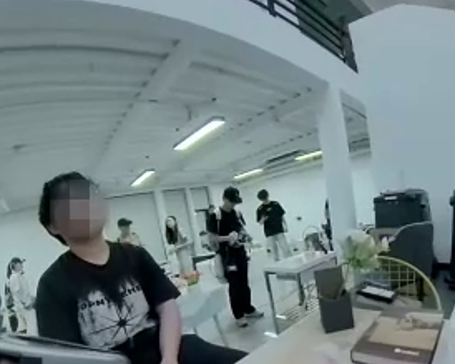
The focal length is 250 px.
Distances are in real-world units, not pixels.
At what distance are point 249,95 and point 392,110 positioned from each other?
5.945ft

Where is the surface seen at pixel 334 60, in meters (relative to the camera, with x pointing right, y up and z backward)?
(1.198, 1.560, -2.990)

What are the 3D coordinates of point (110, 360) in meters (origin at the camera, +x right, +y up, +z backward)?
(-0.087, -0.110, -0.140)

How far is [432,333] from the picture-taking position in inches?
12.85

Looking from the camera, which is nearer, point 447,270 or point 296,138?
point 447,270

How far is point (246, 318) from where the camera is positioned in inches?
111.52

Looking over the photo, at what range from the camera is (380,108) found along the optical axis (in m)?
3.035

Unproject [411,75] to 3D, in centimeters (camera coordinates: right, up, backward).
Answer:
(213.1, 151.9, -273.2)

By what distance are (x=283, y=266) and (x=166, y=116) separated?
7.992 ft

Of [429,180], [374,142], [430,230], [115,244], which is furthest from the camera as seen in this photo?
[374,142]

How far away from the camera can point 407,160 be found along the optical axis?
267.9cm

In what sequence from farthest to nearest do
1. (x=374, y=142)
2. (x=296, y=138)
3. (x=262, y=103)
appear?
(x=296, y=138), (x=262, y=103), (x=374, y=142)

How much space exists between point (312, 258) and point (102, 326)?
6.344 feet

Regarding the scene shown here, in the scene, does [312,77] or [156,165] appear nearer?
[312,77]

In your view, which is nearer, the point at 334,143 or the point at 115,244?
the point at 115,244

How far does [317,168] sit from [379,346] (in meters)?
5.035

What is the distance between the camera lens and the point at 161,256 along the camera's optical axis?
17.728 ft

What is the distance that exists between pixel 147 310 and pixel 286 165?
5000 millimetres

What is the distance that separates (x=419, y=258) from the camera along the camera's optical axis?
121.1 cm

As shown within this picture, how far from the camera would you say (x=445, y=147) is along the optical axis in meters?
2.343

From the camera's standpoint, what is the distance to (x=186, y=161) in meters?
5.258

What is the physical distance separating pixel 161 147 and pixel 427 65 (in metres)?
3.943

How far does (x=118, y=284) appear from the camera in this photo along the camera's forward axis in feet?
2.582
